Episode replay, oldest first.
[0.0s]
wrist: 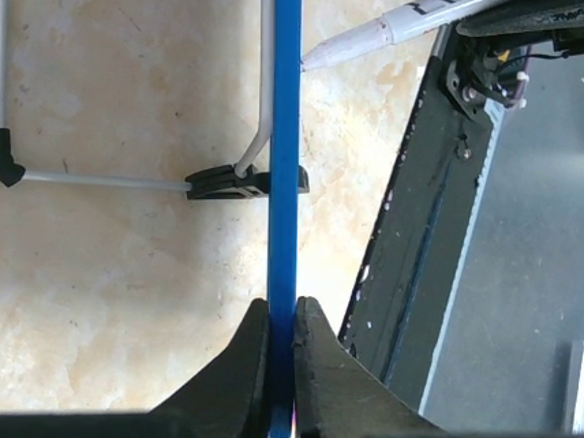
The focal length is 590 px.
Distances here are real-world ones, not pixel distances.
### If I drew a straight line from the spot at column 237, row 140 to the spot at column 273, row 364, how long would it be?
27.2 cm

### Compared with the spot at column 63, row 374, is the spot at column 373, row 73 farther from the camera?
yep

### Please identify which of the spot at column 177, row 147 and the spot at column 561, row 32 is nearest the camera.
the spot at column 177, row 147

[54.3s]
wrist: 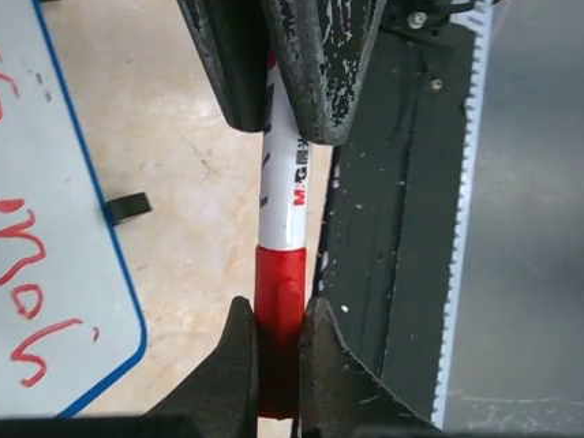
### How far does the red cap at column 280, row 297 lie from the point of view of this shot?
12.2 cm

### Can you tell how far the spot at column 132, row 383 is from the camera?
37.5 cm

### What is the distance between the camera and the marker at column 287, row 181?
11.6 cm

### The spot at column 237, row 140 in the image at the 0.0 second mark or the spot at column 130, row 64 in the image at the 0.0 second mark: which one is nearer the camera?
the spot at column 130, row 64 in the image at the 0.0 second mark

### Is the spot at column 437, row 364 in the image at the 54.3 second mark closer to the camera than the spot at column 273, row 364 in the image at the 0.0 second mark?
nope

